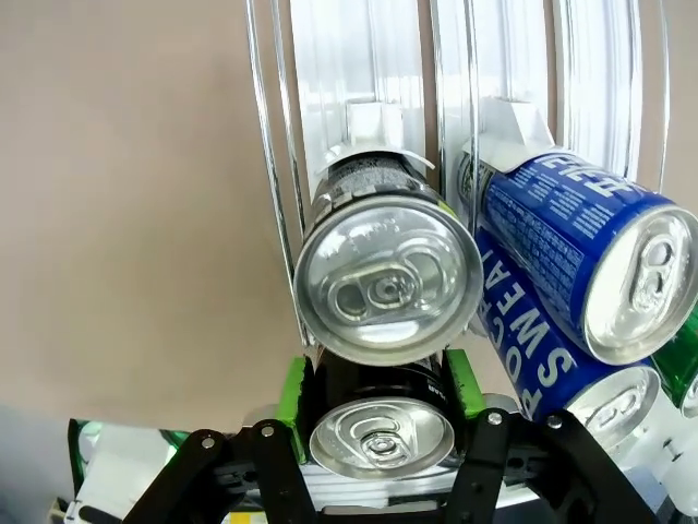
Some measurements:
What is the distance between the camera and the point at column 277, row 187? Measure in centimetres.
From the look of it, the point at column 277, row 187 is 21.8 cm from the camera.
What is the distance between the camera and the black can at column 382, row 438? Measure in centimetres.
From the look of it, the black can at column 382, row 438 is 11.8 cm from the camera.
What is the distance between the camera and the point at column 567, row 116? Measure in centimetres.
From the look of it, the point at column 567, row 116 is 19.5 cm from the camera.
